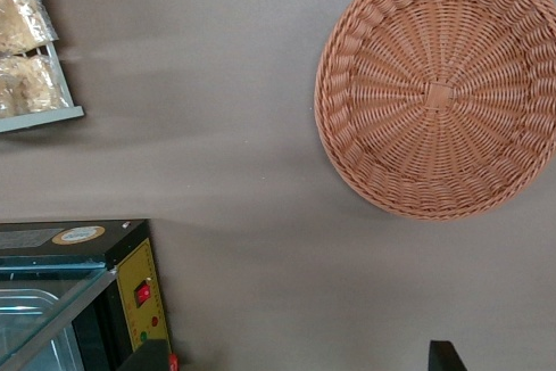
Sideways and up-down adjustment to point the claw at the basket at (446, 87) in inches? Use a full sentence. -> Lining the jaws up with the basket at (446, 87) requires a translation of 5.8 in right and 5.2 in up.
how far do the fingers have to go forward to get to the basket at (446, 87)
Use inches. Use a full sentence. -> In the gripper's forward direction, the gap from the tips to the basket at (446, 87) measures 15.5 in.
